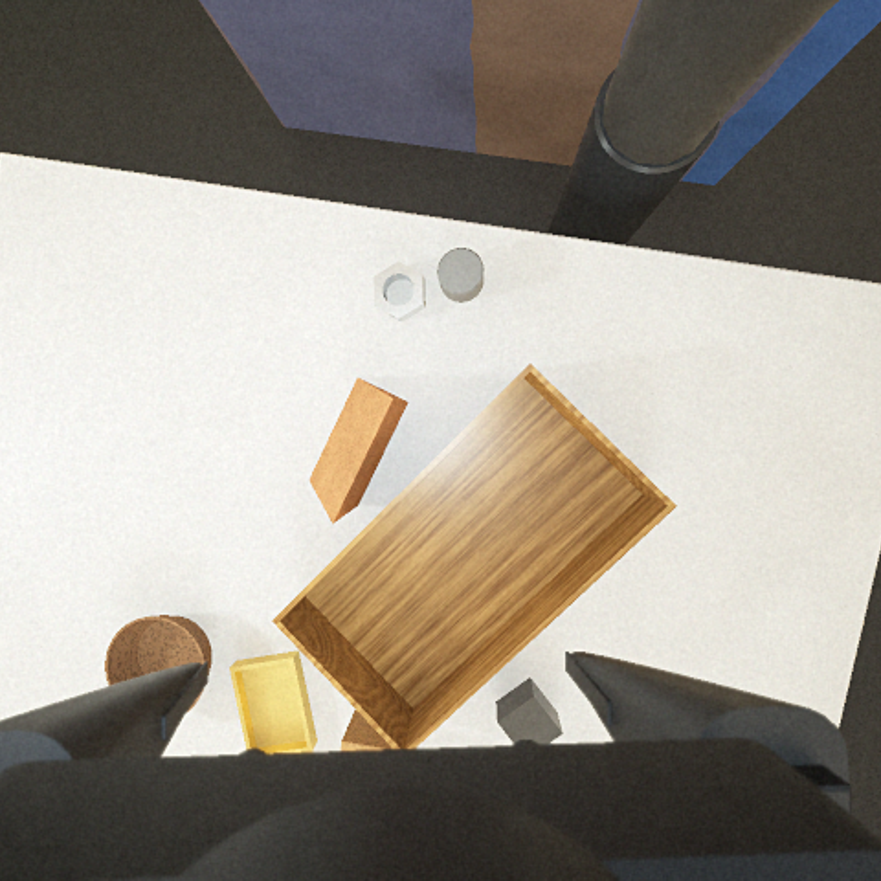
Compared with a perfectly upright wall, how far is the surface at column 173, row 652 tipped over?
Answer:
90 degrees.
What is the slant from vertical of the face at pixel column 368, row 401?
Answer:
27 degrees.
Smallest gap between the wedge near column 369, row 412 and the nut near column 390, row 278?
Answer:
0.055 m.
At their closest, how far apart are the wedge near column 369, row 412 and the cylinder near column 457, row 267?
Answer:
0.088 m.
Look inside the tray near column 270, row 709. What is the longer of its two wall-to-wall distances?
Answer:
0.071 m.
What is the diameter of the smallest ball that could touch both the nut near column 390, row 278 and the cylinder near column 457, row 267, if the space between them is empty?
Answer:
0.012 m.
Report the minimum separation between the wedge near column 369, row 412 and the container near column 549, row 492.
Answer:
0.017 m.
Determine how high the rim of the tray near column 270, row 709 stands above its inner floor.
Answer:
0.012 m.
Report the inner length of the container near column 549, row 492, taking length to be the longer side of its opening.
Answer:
0.253 m.
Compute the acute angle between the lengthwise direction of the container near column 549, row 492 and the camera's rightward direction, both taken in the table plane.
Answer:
45 degrees.
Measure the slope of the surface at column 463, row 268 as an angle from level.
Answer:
0 degrees.
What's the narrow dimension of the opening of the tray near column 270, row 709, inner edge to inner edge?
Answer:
0.048 m.
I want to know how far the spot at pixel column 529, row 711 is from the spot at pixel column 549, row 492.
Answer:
0.165 m.
